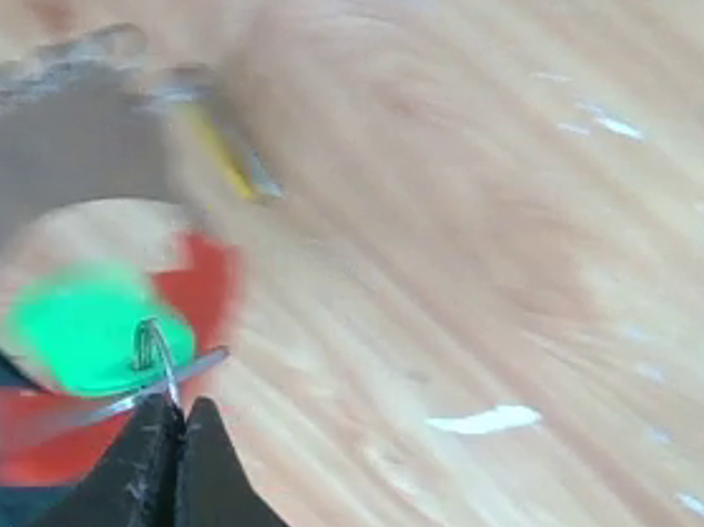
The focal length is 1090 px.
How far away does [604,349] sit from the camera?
366 mm

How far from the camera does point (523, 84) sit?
35.7cm

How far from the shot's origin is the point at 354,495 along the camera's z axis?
1.291 feet

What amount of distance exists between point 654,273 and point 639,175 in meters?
0.032

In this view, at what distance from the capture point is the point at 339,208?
376 millimetres

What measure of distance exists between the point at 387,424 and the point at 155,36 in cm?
15.9

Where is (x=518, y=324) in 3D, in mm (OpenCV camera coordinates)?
(54, 20, 370)

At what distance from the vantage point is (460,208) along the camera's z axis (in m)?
0.368

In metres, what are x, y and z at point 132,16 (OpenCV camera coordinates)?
(-0.078, -0.087, 0.379)

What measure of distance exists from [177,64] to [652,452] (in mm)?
207

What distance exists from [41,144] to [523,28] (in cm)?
17.5

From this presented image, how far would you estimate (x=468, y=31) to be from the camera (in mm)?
357

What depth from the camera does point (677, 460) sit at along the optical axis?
368mm

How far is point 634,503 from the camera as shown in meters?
0.373

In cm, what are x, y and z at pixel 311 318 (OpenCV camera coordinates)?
(-1.5, 2.0, 38.5)

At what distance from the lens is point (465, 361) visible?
0.377 meters

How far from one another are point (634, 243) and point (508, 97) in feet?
0.202

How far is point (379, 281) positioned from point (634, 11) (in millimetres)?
118
